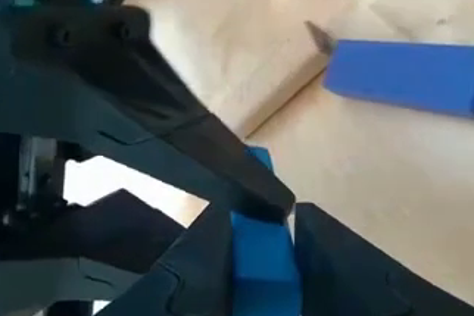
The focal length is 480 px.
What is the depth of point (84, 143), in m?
0.120
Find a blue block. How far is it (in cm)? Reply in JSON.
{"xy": [437, 78], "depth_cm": 18.5}
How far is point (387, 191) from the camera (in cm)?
20.6
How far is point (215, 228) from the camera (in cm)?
8.8
